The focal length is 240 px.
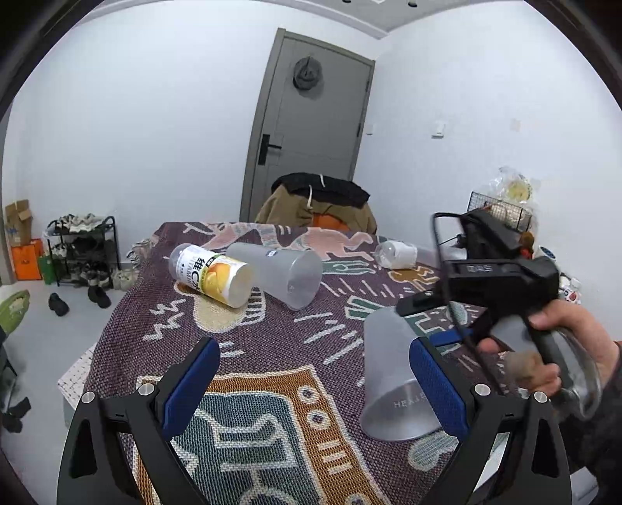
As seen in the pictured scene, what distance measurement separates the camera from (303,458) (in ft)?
0.475

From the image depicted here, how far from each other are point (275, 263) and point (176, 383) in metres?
0.253

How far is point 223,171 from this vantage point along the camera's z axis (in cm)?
152.1

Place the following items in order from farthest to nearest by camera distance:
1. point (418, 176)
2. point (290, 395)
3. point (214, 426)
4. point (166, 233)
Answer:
point (418, 176) > point (166, 233) > point (290, 395) > point (214, 426)

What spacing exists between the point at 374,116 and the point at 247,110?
0.977 metres

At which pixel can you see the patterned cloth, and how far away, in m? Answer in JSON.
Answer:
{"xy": [272, 350], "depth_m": 0.257}

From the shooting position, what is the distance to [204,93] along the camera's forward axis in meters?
1.189

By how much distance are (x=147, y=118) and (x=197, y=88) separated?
40.7cm

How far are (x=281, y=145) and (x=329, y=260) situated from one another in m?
1.403

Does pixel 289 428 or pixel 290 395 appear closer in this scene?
pixel 289 428

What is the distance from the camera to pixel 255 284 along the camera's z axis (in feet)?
1.156

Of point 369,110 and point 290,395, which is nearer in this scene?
point 290,395

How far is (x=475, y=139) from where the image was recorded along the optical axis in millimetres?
846

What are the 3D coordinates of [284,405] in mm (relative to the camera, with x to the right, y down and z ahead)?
(-26, 122, 190)

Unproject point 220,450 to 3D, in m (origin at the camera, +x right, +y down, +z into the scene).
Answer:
(-0.072, 0.138, 0.135)

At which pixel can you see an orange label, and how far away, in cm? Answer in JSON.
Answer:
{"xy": [212, 274], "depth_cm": 28.7}

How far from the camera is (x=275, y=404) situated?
7.49 inches

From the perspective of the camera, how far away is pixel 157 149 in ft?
4.093

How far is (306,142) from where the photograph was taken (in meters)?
1.637

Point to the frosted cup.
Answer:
(393,383)

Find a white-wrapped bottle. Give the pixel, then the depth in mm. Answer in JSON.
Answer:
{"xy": [397, 255], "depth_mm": 527}
